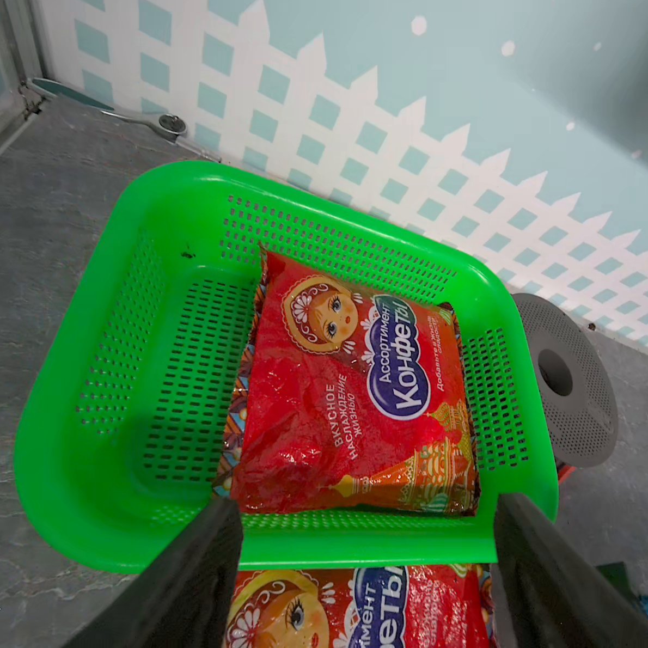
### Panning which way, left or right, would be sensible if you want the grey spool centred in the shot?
Right.

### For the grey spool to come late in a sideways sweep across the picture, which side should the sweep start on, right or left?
Left.

